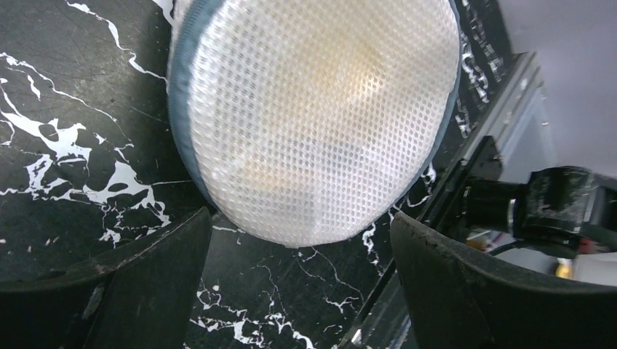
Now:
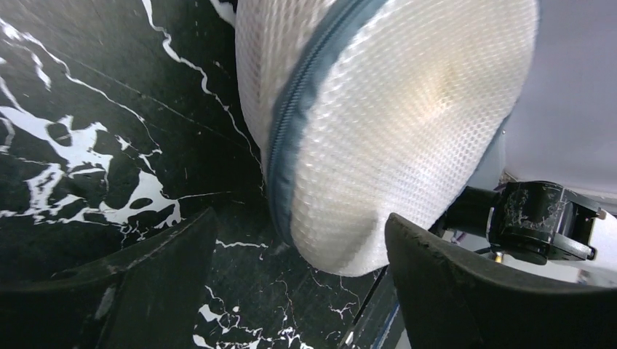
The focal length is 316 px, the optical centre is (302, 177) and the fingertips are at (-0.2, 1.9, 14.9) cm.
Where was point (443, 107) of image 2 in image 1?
[375, 85]
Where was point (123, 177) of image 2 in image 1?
[101, 166]
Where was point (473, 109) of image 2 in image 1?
[412, 86]
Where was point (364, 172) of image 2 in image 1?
[286, 145]
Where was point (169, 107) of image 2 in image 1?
[138, 109]
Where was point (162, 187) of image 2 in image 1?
[136, 174]
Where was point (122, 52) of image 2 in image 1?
[95, 69]
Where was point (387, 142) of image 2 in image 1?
[308, 118]
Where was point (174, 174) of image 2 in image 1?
[146, 163]
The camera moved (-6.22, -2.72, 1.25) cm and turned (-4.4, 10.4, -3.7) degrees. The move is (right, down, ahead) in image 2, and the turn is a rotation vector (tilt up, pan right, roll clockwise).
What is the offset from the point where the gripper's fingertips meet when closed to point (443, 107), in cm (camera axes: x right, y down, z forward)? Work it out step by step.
Match in image 1: (375, 85)
Lens distortion: small
With the camera's turn undone = (375, 85) rotated by (4.4, -10.4, 3.7) degrees = (324, 64)
Disparity in x = 324 − 443 = -119 px
Pixels from centre = 324 − 302 = 22 px
Depth = (focal length × move right − pixels from centre × move ahead) / disparity = (316 × (-6.22) − 22 × 1.25) / (-119) = (-1965.52 − 27.5) / (-119) = -1993.02 / (-119) = 16.7 cm
Right of the camera = (x − centre x) × depth / focal length = (443 − 302) × 16.7 / 316 = 7.5 cm
Down from the camera = (y − centre y) × depth / focal length = (107 − 177) × 16.7 / 316 = -3.7 cm
Offset = (right, down, depth) − fingertips = (7.5, -3.7, 16.7) − (-0.2, 1.9, 14.9) = (7.7, -5.6, 1.8) cm
Would closing now pinch that exact spot? no
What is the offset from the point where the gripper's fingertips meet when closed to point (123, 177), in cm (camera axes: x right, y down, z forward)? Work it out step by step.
Match in image 1: (101, 166)
Lens distortion: small
With the camera's turn undone = (101, 166) rotated by (4.4, -10.4, 3.7) degrees = (9, 121)
Disparity in x = 9 − 123 = -114 px
Pixels from centre = 9 − 302 = -293 px
Depth = (focal length × move right − pixels from centre × move ahead) / disparity = (316 × (-6.22) − (-293) × 1.25) / (-114) = (-1965.52 − (-366.25)) / (-114) = -1599.27 / (-114) = 14.0 cm
Right of the camera = (x − centre x) × depth / focal length = (123 − 302) × 14.0 / 316 = -7.9 cm
Down from the camera = (y − centre y) × depth / focal length = (177 − 177) × 14.0 / 316 = 0.0 cm
Offset = (right, down, depth) − fingertips = (-7.9, 0.0, 14.0) − (-0.2, 1.9, 14.9) = (-7.7, -1.9, -0.9) cm
Would closing now pinch that exact spot? no
